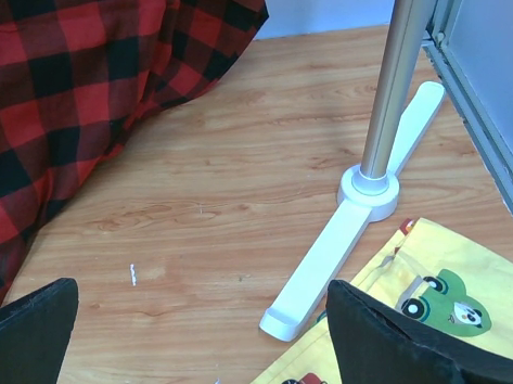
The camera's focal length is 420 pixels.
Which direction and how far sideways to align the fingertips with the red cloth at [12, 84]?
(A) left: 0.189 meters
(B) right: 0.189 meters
(A) left: 0.189 meters
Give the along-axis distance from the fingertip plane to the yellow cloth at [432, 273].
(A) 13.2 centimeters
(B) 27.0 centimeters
(A) 13.2 centimeters
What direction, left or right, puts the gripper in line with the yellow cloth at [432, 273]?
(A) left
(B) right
(B) right
